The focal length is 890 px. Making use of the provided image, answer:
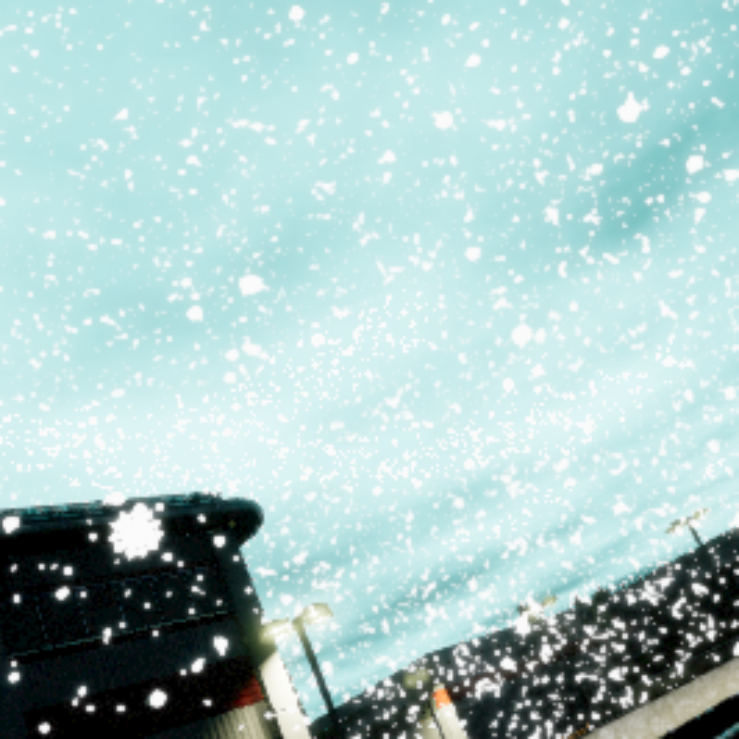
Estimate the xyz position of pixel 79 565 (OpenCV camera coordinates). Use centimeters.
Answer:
(-822, 576, 2552)

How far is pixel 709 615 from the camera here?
5216 cm

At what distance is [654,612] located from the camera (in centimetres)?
5781

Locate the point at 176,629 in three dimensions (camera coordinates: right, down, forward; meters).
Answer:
(-5.66, 7.85, 26.09)

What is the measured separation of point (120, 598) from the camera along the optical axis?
25784 mm

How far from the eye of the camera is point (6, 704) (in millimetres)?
21878

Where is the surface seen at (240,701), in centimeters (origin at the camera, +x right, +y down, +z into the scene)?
(-379, 1002, 2587)

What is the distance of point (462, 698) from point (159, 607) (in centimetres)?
3628

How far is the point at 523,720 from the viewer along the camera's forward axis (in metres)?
59.1

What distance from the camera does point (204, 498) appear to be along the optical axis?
96.2 feet

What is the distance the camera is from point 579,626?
226 ft

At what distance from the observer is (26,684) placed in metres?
22.6

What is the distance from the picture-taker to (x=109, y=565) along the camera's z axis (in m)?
26.1
